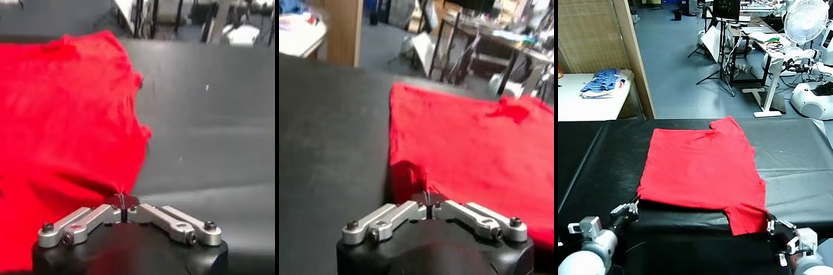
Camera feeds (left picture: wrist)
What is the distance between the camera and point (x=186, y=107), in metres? 0.390 metres
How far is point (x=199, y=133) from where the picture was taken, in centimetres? 34.8 centimetres
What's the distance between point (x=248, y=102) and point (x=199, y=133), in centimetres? 12.3 centimetres
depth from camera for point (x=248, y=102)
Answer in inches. 16.3 inches
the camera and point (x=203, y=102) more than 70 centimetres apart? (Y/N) N
